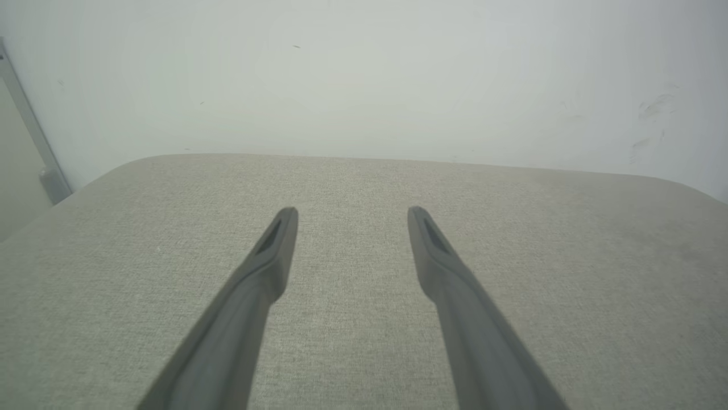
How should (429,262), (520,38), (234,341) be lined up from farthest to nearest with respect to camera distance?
(520,38)
(429,262)
(234,341)

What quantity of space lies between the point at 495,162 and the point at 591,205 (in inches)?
13.05

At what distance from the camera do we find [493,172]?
0.465 meters

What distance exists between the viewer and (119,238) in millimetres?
279

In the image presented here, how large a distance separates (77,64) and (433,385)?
87.2cm

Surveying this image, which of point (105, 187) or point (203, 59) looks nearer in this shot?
point (105, 187)

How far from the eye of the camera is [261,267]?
7.6 centimetres

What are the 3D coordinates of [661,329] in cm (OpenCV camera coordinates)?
(25.9, 11.7, 22.3)

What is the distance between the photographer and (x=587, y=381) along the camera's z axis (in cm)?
19.0

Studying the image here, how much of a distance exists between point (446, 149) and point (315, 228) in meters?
0.476

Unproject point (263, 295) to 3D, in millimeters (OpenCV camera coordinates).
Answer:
(-27, 27, 75)

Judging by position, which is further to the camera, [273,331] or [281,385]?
[273,331]

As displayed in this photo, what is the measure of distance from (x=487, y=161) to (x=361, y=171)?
0.408m

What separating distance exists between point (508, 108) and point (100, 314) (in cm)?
74.8

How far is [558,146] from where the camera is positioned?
2.246 ft

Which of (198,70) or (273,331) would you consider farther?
(198,70)

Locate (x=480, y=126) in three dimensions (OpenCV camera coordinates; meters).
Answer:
(0.280, -0.161, 0.655)

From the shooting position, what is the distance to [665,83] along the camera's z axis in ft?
1.997

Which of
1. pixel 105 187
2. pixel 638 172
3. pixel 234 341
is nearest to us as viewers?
pixel 234 341

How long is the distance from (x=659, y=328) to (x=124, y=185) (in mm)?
624

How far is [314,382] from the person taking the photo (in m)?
0.181

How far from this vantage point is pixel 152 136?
2.143 feet

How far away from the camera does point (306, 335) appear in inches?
8.10
